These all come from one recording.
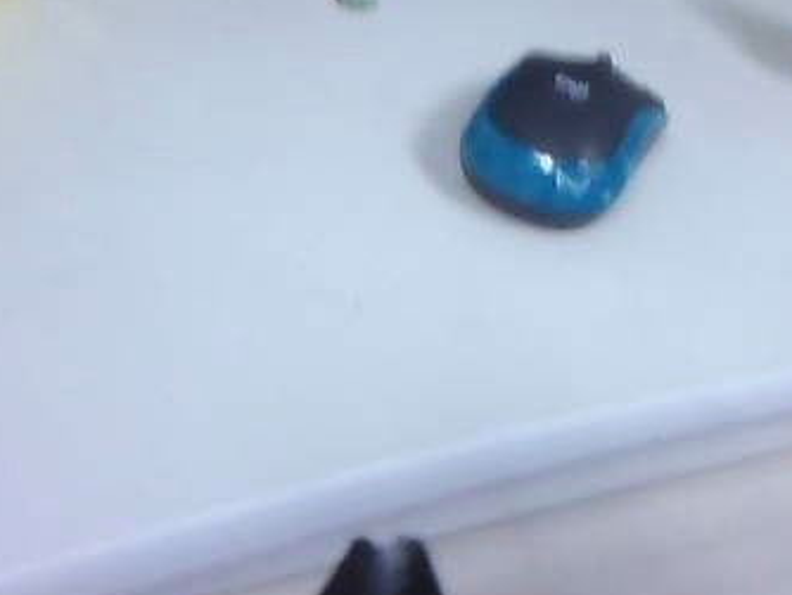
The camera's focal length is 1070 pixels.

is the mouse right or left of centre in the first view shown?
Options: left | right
right
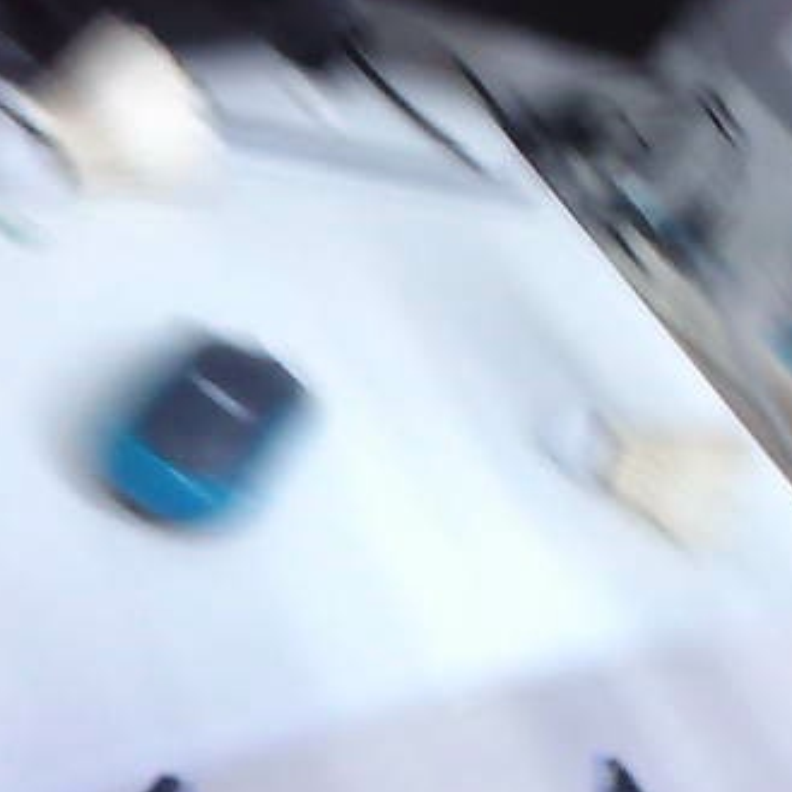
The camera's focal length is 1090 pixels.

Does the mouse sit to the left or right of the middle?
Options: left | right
left
